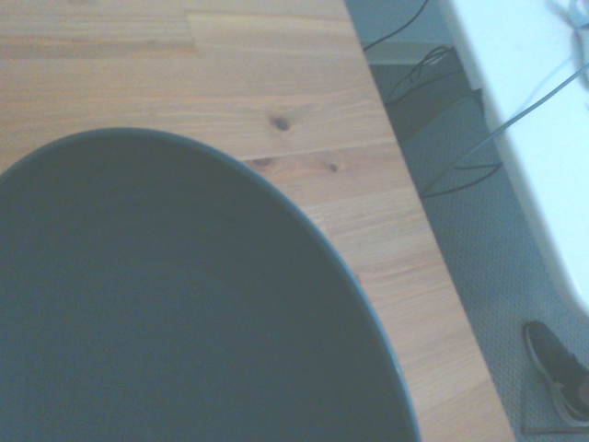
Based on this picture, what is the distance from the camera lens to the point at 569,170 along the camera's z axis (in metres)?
0.634

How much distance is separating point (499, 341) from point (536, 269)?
1.085ft

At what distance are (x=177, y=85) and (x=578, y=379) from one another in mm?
1449

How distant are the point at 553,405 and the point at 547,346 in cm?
16.2

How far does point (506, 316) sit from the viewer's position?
5.350ft

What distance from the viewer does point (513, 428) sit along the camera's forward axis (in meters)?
1.494

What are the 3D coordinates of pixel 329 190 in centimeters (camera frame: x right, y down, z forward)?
(3.3, -3.3, 48.2)

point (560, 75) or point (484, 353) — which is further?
point (484, 353)

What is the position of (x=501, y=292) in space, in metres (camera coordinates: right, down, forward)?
(0.620, 0.192, 1.661)

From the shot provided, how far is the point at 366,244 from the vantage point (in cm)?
48.0

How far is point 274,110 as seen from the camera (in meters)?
0.483

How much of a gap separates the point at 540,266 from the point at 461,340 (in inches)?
56.99

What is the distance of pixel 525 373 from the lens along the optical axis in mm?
1569

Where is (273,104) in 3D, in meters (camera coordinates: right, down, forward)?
(-0.016, -0.107, 0.485)

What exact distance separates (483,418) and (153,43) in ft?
1.353

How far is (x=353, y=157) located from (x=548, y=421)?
1.354m

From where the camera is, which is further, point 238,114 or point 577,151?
point 577,151

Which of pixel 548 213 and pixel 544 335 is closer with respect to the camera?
pixel 548 213

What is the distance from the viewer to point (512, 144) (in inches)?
23.86

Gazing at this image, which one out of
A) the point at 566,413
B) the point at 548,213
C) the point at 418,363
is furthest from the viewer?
the point at 566,413

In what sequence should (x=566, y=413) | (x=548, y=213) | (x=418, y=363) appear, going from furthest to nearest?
(x=566, y=413) → (x=548, y=213) → (x=418, y=363)

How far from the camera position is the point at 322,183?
0.480 meters

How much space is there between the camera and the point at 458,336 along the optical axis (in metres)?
0.495
